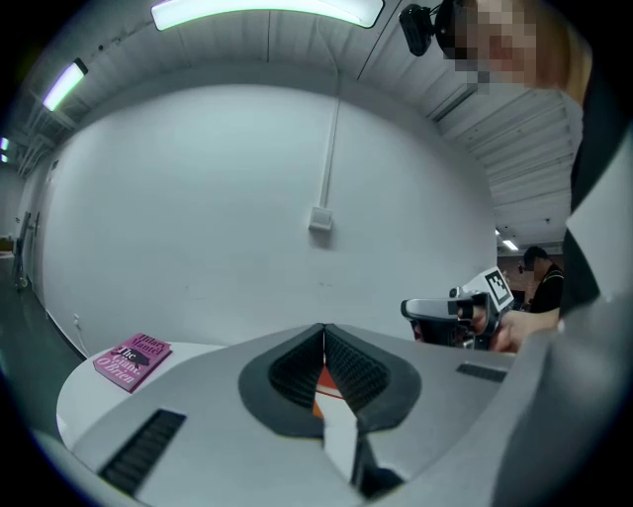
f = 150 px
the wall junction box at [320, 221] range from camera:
58.4 centimetres.
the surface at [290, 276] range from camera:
59.1 centimetres.
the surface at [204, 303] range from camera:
50.9 centimetres.
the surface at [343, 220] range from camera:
65.3 centimetres.
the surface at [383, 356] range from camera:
6.1 centimetres.
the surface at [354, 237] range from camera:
65.9 centimetres.
